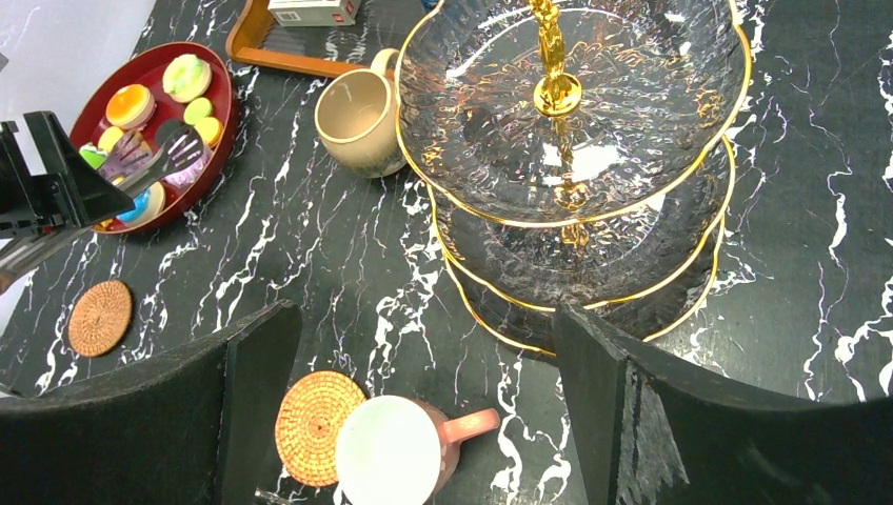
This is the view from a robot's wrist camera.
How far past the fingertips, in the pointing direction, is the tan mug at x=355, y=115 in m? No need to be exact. approx. 0.34 metres
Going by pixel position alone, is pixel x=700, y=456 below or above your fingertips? below
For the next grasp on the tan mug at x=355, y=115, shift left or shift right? left
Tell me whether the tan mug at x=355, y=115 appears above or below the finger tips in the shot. above
